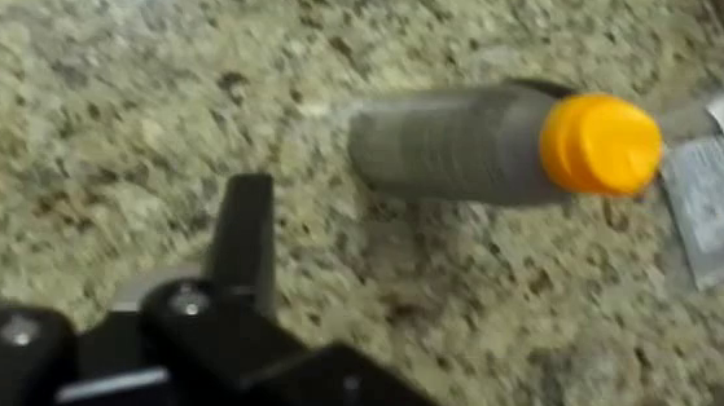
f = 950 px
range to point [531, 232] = 53.1 centimeters.
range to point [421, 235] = 50.8 centimeters.
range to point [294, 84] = 47.5 centimeters.
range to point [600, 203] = 54.7 centimeters.
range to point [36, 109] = 43.4 centimeters.
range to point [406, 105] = 44.3 centimeters.
